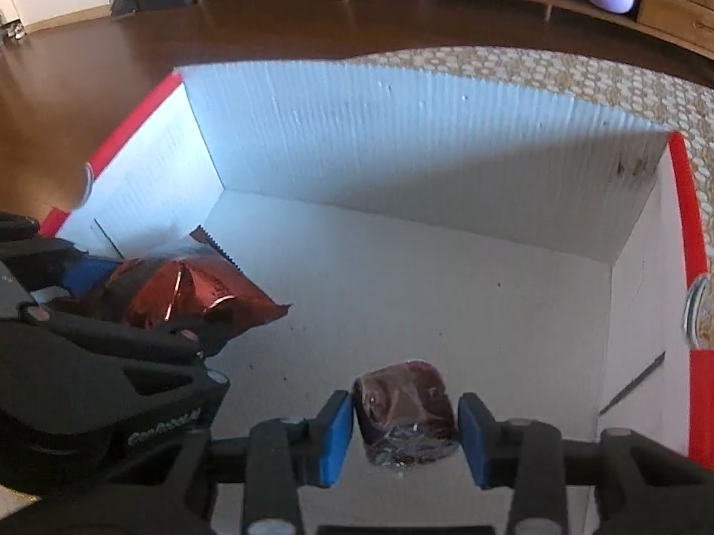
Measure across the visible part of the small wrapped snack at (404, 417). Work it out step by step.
True span ≈ 3.4 cm
Endpoints: (388, 365), (419, 465)
Span in pixels = √((419 − 388)² + (465 − 365)²) = 105 px
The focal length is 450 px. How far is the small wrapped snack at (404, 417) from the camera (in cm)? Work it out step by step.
Distance from the camera = focal length × true span ÷ span in pixels = 450 × 3.4 ÷ 105 = 14.6 cm
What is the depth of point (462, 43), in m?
1.31
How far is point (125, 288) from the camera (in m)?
0.16
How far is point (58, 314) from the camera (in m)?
0.10
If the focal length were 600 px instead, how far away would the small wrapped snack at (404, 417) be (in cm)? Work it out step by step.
Distance from the camera = focal length × true span ÷ span in pixels = 600 × 3.4 ÷ 105 = 19.4 cm
